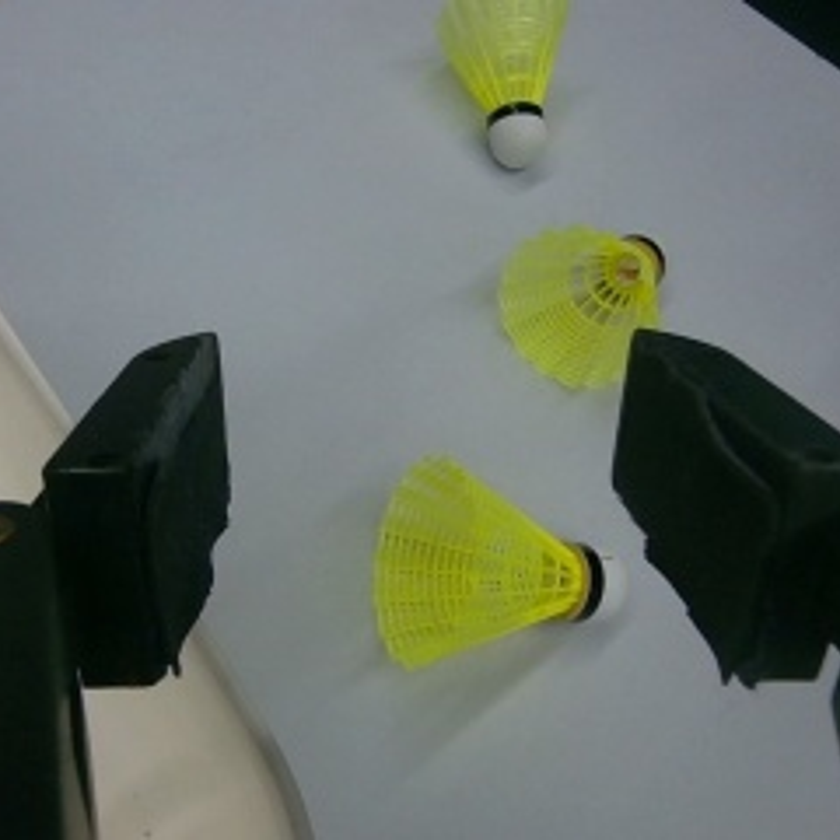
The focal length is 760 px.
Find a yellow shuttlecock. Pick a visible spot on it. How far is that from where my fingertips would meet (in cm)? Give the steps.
Where the fingertips would meet: at (404, 387), depth ~ 10.8 cm
Yellow shuttlecock: at (481, 575), depth ~ 23.6 cm
Forward = object depth - fingertip depth = 23.6 - 10.8 = 12.8 cm
Right of the fingertips ~ 2.9 cm
Down from the fingertips ~ 5.3 cm
Distance = sqrt(forward**2 + right**2 + down**2) = sqrt(12.8**2 + 2.9**2 + 5.3**2) = 14.2 cm
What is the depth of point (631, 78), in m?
0.419
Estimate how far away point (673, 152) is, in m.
0.395
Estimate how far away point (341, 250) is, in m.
0.324
